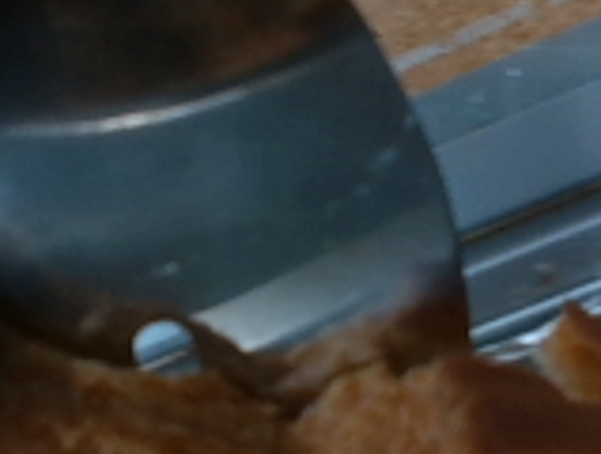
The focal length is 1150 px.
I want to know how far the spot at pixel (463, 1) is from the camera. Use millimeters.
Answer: 241
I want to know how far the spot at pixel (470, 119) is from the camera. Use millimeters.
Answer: 177
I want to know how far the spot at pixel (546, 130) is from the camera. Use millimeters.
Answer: 176
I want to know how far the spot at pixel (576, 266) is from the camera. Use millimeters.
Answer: 165
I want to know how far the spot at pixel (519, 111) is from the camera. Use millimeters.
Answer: 177
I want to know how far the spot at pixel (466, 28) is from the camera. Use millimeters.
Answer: 222
